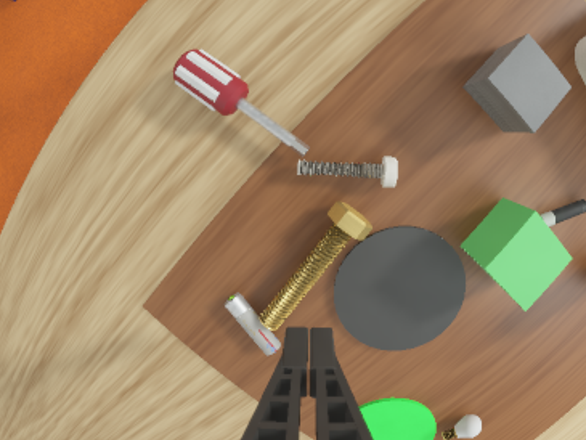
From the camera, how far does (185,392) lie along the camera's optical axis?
291 mm

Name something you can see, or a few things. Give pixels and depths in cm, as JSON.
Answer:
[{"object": "screwdriver", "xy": [225, 93], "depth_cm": 20.3}, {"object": "cube", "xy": [517, 251], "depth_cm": 18.5}, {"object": "coaster", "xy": [398, 288], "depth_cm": 24.2}, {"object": "battery", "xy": [252, 323], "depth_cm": 24.9}, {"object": "bolt", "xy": [317, 262], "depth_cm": 22.7}]

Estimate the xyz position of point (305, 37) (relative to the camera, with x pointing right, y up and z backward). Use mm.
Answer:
(7, 119, -217)

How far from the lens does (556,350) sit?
244 mm

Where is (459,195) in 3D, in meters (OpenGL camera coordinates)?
(0.112, 0.017, -0.227)

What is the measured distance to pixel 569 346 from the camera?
242 millimetres

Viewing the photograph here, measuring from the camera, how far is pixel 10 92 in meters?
0.881

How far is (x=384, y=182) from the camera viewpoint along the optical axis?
0.702ft

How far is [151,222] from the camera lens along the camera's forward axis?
0.256 meters

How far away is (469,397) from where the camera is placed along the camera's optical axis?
0.859 ft

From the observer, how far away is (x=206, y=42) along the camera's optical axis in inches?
8.80
